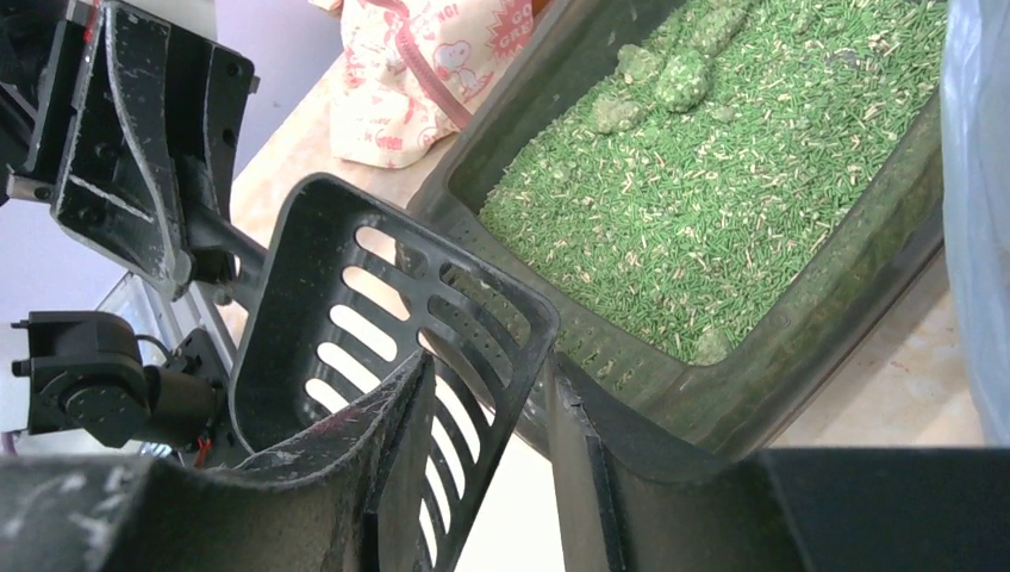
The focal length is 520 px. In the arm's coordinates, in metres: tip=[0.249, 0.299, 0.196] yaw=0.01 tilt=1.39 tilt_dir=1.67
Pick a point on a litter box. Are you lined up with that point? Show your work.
Litter box: pixel (724, 404)
Where the gripper would land if lowered vertically: (491, 360)
Error right in the picture: about 0.055 m
Error up in the picture: about 0.004 m
Picture right, in the arm's axes = (cos(yaw), sin(yaw)) = (cos(0.01), sin(0.01)) = (1.000, 0.010)
Picture up, in the arm's axes = (-sin(yaw), cos(yaw)) = (-0.010, 1.000)
Move = error right * picture right + error up * picture up = 0.055 * (1.000, 0.010) + 0.004 * (-0.010, 1.000) = (0.055, 0.005) m
Target = tip + move = (0.249, 0.299) + (0.055, 0.005) = (0.304, 0.304) m
Distance to move = sqrt(0.055^2 + 0.005^2) = 0.055 m
Lined up (within 0.02 m)? 0.055 >= 0.02, so no
